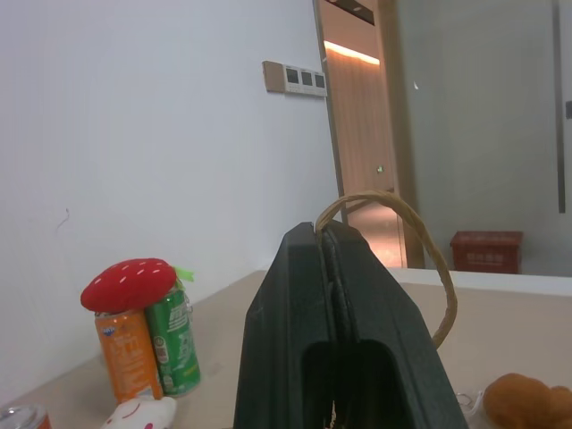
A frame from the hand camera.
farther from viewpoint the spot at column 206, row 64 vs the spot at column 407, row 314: the spot at column 206, row 64
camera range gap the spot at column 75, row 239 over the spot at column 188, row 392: 0.13 metres
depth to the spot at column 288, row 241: 0.08 metres
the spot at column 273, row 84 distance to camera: 1.06 metres
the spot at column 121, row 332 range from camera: 0.43 metres
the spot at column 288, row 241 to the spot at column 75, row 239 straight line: 0.64 metres
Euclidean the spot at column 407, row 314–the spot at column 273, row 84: 1.08 metres
